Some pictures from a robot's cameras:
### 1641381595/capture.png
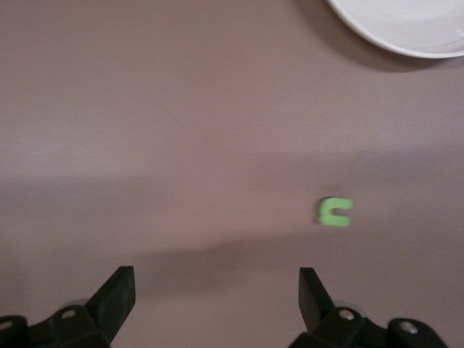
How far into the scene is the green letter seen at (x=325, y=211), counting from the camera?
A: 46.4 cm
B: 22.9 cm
B
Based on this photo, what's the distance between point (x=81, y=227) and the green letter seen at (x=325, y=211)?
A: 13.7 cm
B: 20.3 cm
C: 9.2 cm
B
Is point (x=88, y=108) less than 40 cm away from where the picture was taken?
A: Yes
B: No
A
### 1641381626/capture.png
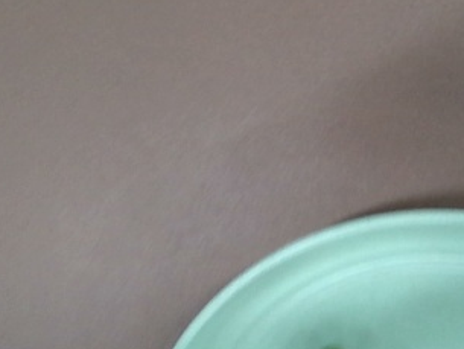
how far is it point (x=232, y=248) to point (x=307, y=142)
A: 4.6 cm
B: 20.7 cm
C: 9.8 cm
A
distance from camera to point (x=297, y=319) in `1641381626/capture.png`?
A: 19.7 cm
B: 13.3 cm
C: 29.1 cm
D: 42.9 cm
A
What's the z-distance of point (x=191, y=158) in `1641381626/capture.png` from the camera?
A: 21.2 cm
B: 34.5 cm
A
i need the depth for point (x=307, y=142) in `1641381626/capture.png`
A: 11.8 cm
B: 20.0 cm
B
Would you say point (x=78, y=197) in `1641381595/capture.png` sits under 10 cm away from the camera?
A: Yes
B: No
B
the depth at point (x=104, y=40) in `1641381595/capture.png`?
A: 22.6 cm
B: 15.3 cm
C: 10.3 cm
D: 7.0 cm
A
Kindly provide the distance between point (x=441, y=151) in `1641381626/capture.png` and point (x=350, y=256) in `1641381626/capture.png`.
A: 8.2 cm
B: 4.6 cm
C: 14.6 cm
B
